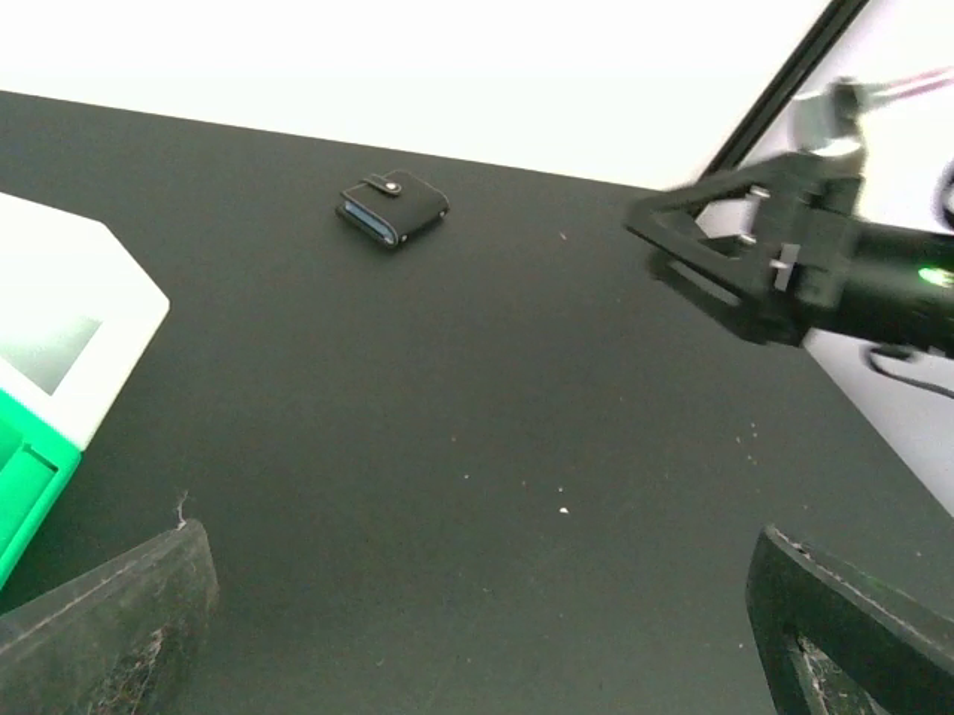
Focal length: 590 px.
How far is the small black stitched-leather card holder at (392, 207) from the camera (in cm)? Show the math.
Actual size ≈ 7.9 cm
Opposite edges: (359, 183), (426, 227)
Apparent size = √((426 - 359)² + (227 - 183)²) = 80 px
Depth = focal length · actual size / apparent size = 590 · 7.9 / 80 = 58.3 cm
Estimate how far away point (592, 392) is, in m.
0.541
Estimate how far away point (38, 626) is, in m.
0.061
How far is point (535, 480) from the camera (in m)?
0.448
